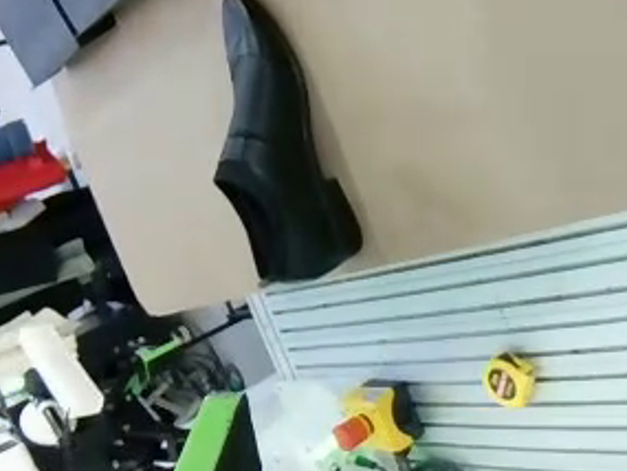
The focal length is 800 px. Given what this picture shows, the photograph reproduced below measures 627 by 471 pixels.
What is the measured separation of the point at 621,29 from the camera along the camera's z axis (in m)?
0.46

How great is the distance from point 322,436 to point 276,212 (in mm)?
502

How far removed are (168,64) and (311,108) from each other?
25.3cm

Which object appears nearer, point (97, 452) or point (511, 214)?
point (97, 452)

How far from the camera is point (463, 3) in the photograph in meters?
0.55

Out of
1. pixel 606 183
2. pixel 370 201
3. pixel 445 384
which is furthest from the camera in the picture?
pixel 445 384

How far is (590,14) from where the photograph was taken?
0.47 m

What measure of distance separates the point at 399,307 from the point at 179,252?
303mm

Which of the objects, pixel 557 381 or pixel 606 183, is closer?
pixel 606 183

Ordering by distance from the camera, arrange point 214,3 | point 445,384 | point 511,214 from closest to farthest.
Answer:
point 511,214, point 214,3, point 445,384

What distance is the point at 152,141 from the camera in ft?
3.29

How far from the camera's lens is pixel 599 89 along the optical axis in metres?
0.49

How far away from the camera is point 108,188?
116.4cm

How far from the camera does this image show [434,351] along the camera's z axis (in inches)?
37.39

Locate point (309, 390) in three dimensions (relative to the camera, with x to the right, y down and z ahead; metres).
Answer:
(-0.010, 0.230, 1.178)

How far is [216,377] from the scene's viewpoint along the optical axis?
3517 mm

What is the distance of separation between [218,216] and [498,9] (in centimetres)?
49.0

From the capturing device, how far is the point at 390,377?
3.414ft

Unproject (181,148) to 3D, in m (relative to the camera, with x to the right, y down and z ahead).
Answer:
(-0.161, -0.102, 0.953)

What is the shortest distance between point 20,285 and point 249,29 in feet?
4.81

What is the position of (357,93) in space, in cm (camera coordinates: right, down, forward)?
(3.6, -12.1, 67.5)

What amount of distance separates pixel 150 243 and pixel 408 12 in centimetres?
63.2

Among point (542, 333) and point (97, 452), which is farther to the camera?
point (542, 333)
